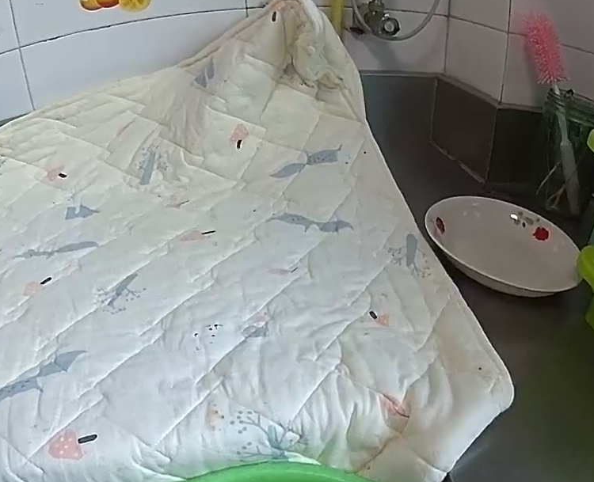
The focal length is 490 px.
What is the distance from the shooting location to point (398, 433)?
0.318 m

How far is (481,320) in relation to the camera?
1.398 ft

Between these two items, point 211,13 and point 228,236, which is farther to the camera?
point 211,13

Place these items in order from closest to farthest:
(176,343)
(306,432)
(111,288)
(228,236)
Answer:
(306,432)
(176,343)
(111,288)
(228,236)

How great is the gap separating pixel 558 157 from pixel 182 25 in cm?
54.8

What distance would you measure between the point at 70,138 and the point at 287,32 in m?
0.337

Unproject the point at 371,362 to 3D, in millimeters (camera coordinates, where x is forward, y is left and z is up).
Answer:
(356, -57, -90)

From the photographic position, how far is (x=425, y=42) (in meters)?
0.746

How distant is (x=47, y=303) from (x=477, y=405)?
1.265ft

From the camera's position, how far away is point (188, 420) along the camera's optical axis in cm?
31.3

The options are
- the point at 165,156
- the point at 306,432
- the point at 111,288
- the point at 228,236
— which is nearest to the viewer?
the point at 306,432

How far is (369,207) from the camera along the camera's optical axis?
1.781 feet

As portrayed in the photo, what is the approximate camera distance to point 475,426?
0.973ft

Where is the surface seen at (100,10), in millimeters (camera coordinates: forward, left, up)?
(603, 258, 346)

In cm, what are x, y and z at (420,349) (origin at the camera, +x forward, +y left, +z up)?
(37.4, -9.9, -8.2)

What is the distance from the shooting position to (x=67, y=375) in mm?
344

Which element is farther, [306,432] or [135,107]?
[135,107]

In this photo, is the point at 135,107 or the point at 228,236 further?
the point at 135,107

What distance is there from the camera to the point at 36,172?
0.639 metres

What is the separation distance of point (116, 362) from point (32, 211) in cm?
34.3

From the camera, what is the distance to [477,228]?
1.782 feet

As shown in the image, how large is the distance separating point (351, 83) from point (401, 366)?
405 mm

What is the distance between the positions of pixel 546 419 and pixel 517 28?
52.6cm
